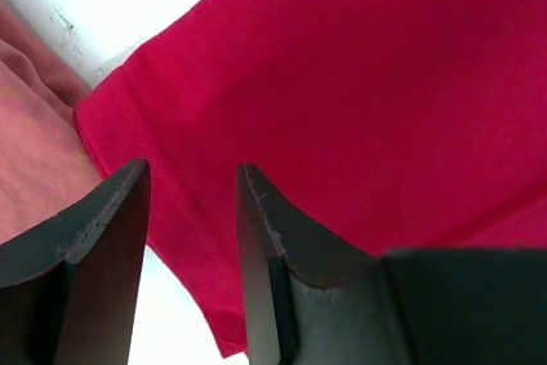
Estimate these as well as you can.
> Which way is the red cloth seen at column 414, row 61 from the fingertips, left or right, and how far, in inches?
2.9 inches right.
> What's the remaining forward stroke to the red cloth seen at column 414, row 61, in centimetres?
3.8 centimetres.
